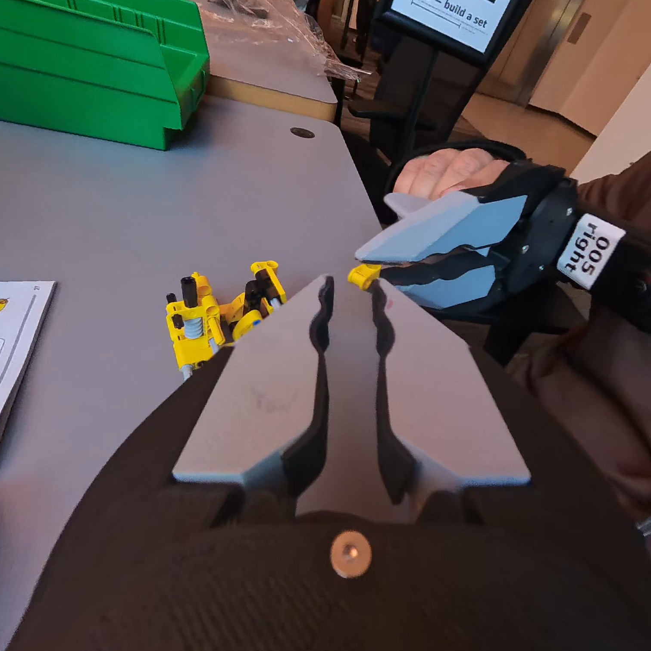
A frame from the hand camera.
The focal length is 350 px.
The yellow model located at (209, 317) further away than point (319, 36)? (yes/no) No.
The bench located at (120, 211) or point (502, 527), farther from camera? That's the bench located at (120, 211).
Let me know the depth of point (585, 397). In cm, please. I'd estimate 25.0 cm.
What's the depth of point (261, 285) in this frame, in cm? Somewhere near 20.2 cm.
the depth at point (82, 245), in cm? Approximately 25.0 cm.
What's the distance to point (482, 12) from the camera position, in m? I'd say 0.590 m.
